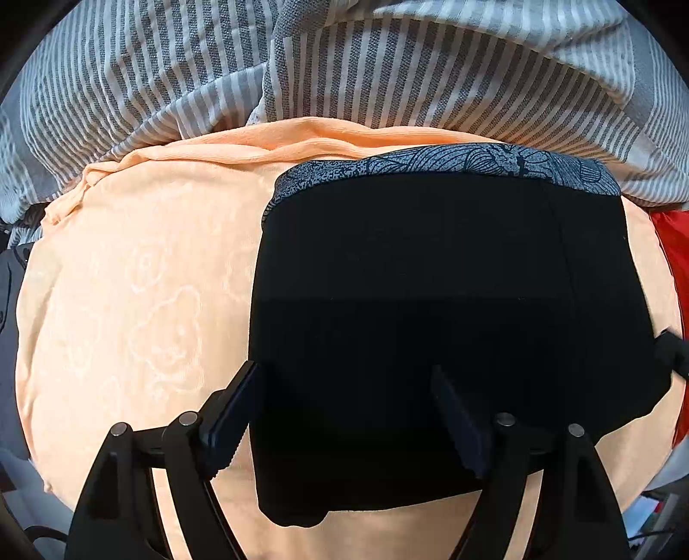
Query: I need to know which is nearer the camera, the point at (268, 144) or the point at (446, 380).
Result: Between the point at (268, 144) and the point at (446, 380), the one more in the foreground is the point at (446, 380).
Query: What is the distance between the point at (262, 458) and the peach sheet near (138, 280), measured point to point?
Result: The estimated distance from the peach sheet near (138, 280) to the point at (262, 458) is 6.9 in.
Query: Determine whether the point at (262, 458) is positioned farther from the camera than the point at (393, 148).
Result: No
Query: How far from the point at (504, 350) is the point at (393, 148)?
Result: In the real scene, the point at (393, 148) and the point at (504, 350) are separated by 7.7 in, point to point.
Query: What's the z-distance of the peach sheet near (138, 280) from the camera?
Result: The peach sheet near (138, 280) appears at a camera distance of 6.9 in.
